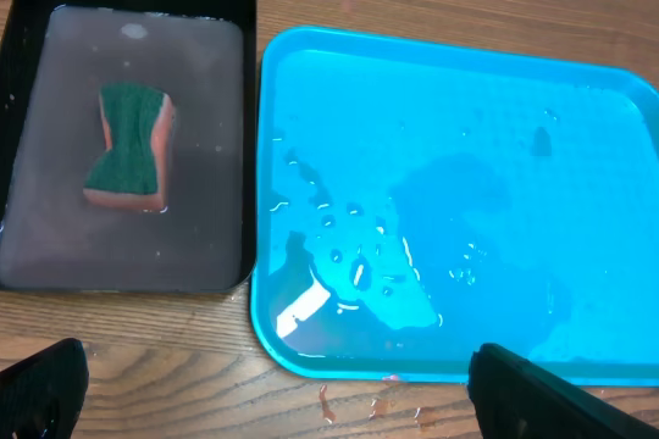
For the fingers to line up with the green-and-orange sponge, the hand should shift 10.4 cm left.
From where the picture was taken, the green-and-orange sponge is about 28.1 cm away.
